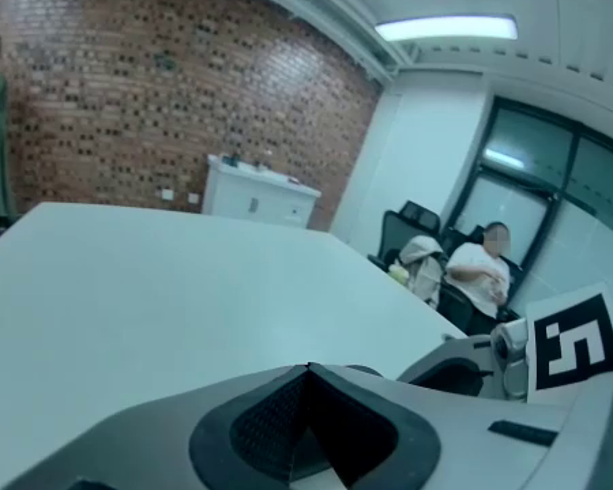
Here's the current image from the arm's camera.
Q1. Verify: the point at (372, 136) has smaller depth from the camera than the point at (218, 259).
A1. no

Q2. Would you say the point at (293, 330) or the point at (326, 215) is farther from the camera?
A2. point at (326, 215)

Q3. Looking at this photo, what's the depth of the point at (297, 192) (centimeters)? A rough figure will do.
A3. 190

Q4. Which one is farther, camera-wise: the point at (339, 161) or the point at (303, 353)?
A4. point at (339, 161)

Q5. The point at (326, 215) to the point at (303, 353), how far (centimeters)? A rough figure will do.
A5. 274

